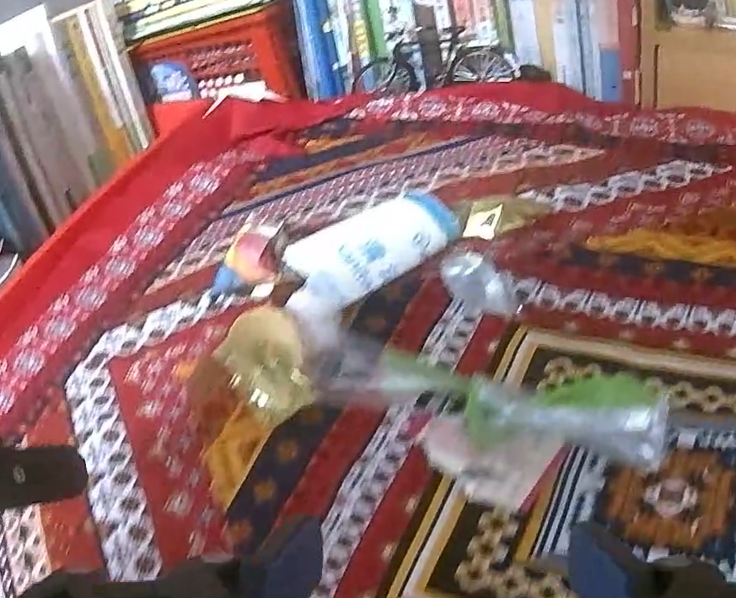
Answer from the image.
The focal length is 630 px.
[request] Distance, pixel column 583, row 424 to pixel column 111, row 503? Measure in cm.
[reply] Just about 27.7 centimeters.
[request] Which is the more distant of pixel column 696, row 256 and pixel column 544, row 162?
[reply] Pixel column 544, row 162 is farther.
[request] What distance is there between pixel column 231, row 59 and pixel column 544, row 162? Measure in cm.
[reply] Approximately 38.5 centimeters.
[request] Please report the distance between the lens and pixel column 111, row 503. Measure in cm.
[reply] Somewhere near 34.9 centimeters.
[request] Depth to pixel column 231, row 59, please. Measure in cm.
[reply] The depth is 68.0 centimeters.
[request] depth from camera for pixel column 130, row 115
Measure in cm.
[reply] Roughly 72.4 centimeters from the viewpoint.
[request] Could you estimate how far pixel column 583, row 424 is from the camera? Measure in cm.
[reply] The depth is 26.3 centimeters.
[request] need distance pixel column 130, row 115 to pixel column 244, row 74
Measure in cm.
[reply] Around 15.9 centimeters.
